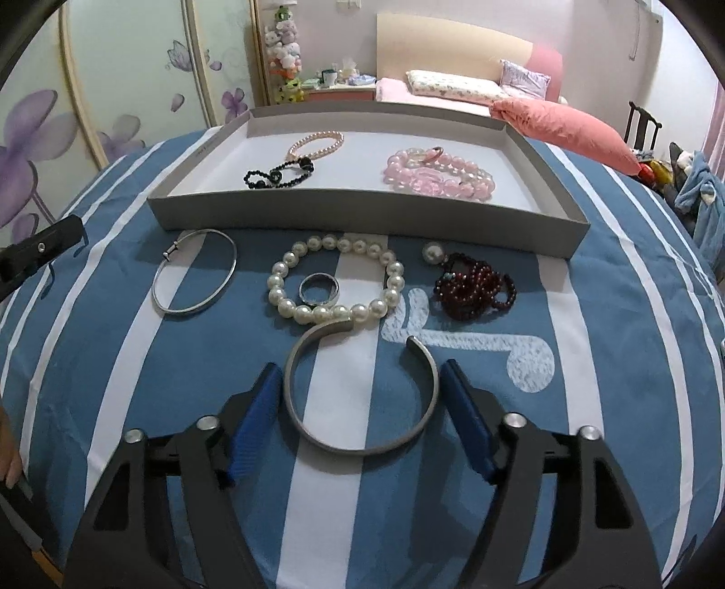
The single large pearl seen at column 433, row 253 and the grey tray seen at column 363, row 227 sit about 4.6 centimeters from each other.
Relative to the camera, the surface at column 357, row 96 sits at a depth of 150.4 centimeters.
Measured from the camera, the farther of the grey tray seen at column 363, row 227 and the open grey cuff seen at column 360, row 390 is the grey tray.
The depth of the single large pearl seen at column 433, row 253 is 15.6 centimeters.
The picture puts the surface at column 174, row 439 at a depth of 6.6 centimeters.
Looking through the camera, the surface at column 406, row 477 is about 9.6 centimeters away.
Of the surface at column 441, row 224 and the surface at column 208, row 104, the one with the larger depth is the surface at column 208, row 104.
